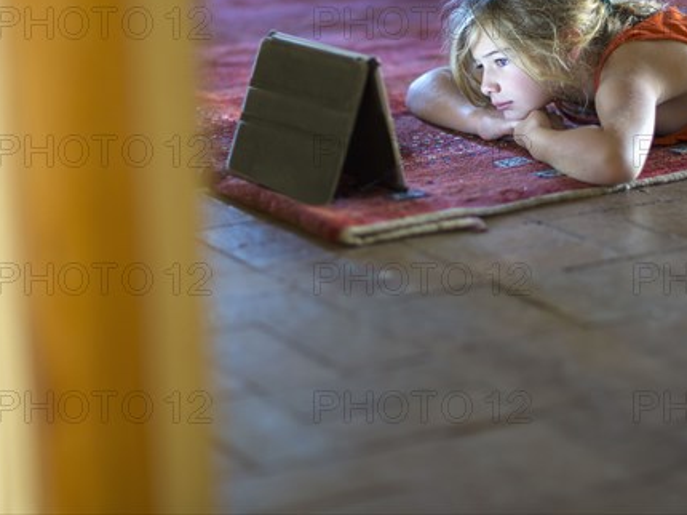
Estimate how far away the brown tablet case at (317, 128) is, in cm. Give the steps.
Opposite edges: (226, 164), (402, 164)
Real span ~ 24.9 cm
Span in the image = 402 - 226 = 176 px
Focal length ~ 1570 px
Distance from the camera = focal length * real span / span in the image = 1570 * 24.9 / 176 = 222.1 cm
